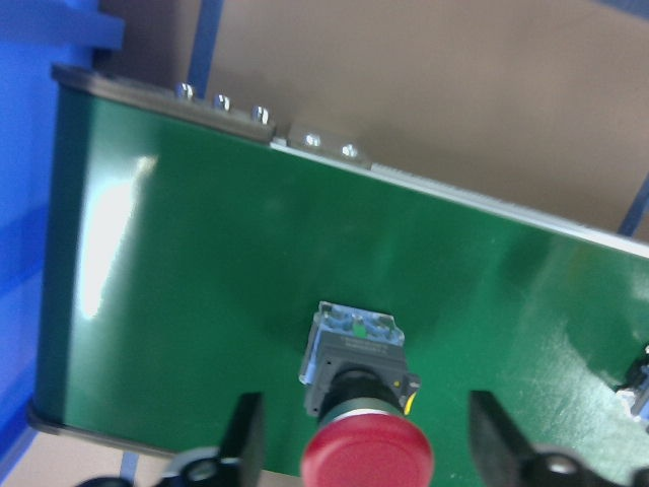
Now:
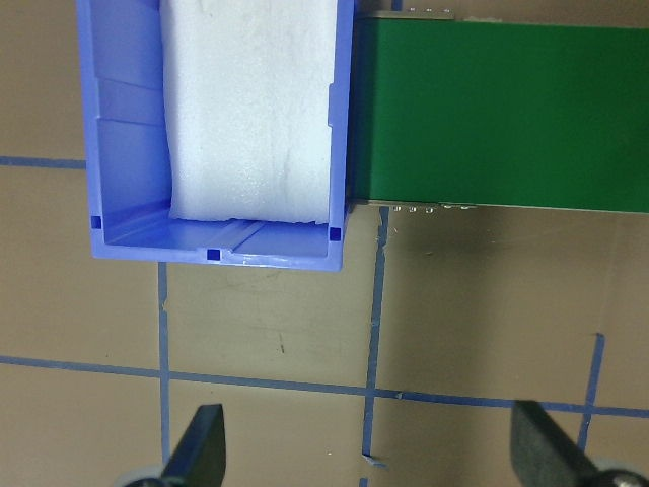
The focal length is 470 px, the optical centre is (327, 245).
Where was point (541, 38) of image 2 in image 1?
[435, 221]
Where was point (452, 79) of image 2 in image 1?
[248, 257]
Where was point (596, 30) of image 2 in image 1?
[542, 233]
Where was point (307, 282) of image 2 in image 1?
hidden
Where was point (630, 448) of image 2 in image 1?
out of view
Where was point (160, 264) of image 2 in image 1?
out of view
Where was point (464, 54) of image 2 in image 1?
[279, 216]
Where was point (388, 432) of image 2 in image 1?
out of view
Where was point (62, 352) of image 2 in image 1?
out of view
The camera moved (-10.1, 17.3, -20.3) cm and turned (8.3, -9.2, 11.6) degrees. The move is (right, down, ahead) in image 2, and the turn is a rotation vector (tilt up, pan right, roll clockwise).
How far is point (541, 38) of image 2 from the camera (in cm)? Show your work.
In image 1: (435, 221)
Lens distortion: small
Without the rotation = (435, 221) rotated by (-8.3, 9.2, -11.6) degrees = (517, 259)
Parallax in y = 259 - 38 = 221 px
Pixels from centre = 259 - 245 = 14 px
Depth = (focal length * move down - pixels from centre * move ahead) / parallax = (470 * 17.3 - 14 * (-20.3)) / 221 = (8131 - (-284.2)) / 221 = 8415.2 / 221 = 38.1 cm
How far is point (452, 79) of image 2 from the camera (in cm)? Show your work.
In image 1: (248, 257)
Lens distortion: small
Without the rotation = (248, 257) rotated by (-8.3, 9.2, -11.6) degrees = (334, 333)
Parallax in y = 333 - 79 = 254 px
Pixels from centre = 333 - 245 = 88 px
Depth = (focal length * move down - pixels from centre * move ahead) / parallax = (470 * 17.3 - 88 * (-20.3)) / 254 = (8131 - (-1786.4)) / 254 = 9917.4 / 254 = 39.0 cm
